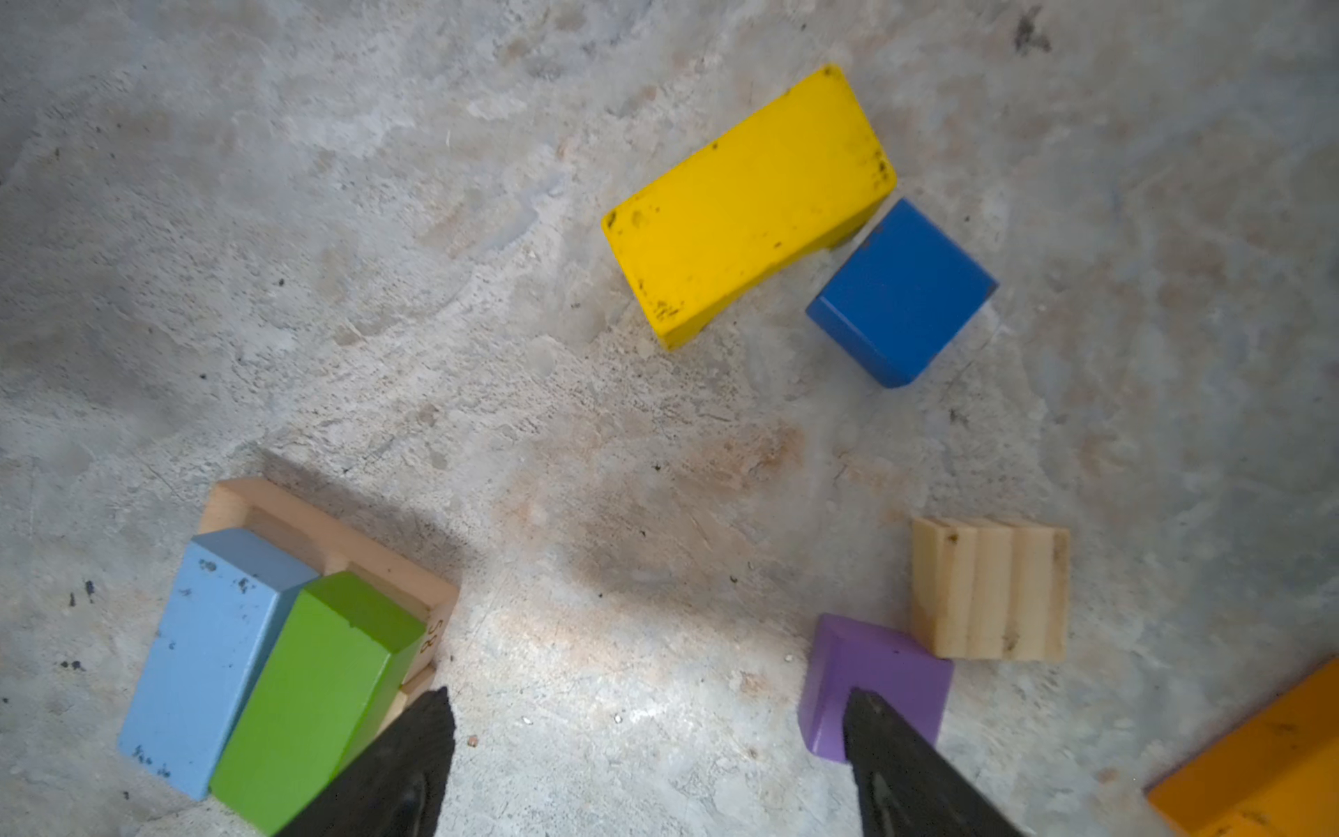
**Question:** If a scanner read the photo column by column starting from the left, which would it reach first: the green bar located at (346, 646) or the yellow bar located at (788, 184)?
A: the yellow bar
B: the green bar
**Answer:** B

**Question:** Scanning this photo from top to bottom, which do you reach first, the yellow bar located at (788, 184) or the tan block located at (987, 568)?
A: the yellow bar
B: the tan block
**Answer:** A

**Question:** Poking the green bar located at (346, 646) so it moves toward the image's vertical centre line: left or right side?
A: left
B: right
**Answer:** A

